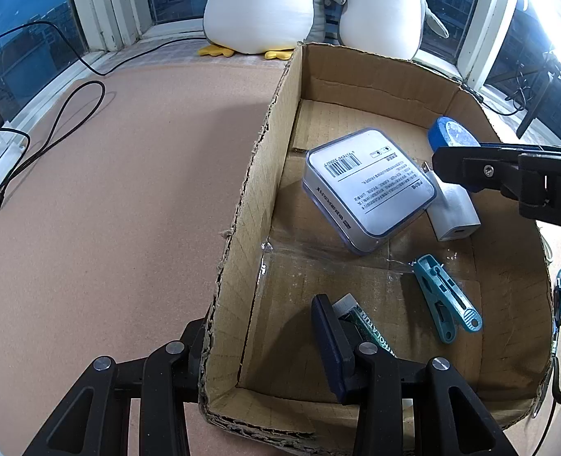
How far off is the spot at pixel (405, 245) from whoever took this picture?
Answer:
15cm
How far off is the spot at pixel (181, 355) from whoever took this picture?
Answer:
7cm
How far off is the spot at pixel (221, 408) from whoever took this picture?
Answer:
7cm
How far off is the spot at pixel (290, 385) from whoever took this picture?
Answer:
11cm
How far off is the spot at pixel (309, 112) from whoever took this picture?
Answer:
22cm
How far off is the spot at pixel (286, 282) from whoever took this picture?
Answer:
14cm
